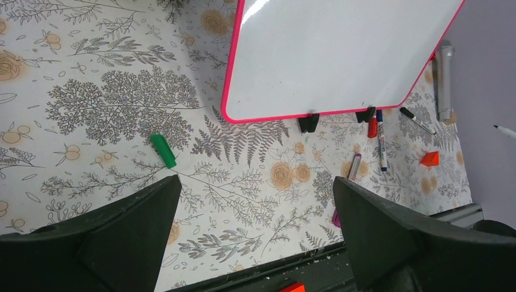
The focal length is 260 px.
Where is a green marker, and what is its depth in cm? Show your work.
Position in the image: (158, 140)
Edges: (155, 134), (173, 166)
Apparent size = sqrt((173 - 155)^2 + (166 - 134)^2) = 37 px
Real size ≈ 4.1 cm
Depth = focal length * real size / apparent size = 260 * 4.1 / 37 = 28.8 cm
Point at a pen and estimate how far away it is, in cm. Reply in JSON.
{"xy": [403, 109], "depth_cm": 58.8}
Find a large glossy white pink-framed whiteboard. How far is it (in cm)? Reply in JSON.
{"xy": [330, 56], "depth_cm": 35.0}
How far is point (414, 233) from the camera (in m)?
0.072
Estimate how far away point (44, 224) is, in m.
0.234
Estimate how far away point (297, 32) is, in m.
0.299
